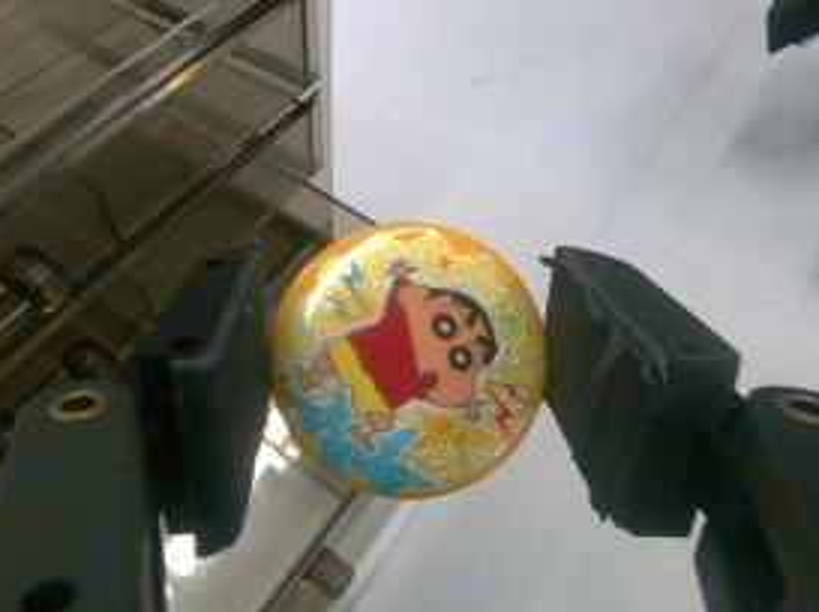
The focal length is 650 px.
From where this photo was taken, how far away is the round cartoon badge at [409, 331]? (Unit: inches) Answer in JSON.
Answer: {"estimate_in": 3.9}
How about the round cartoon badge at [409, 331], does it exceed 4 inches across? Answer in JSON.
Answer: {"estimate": false}
